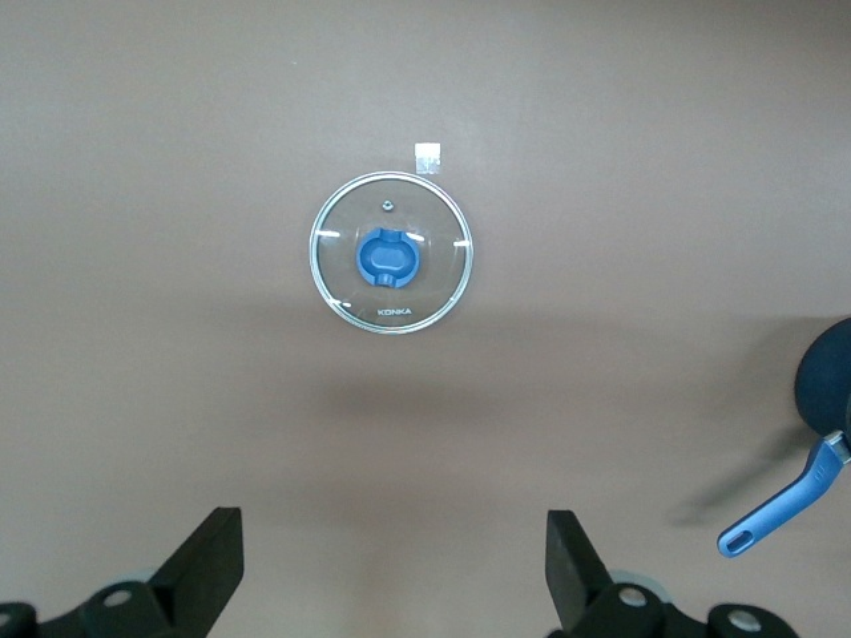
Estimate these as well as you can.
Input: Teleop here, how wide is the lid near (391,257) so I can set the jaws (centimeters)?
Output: 17.2
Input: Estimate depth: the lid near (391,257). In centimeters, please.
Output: 50.1
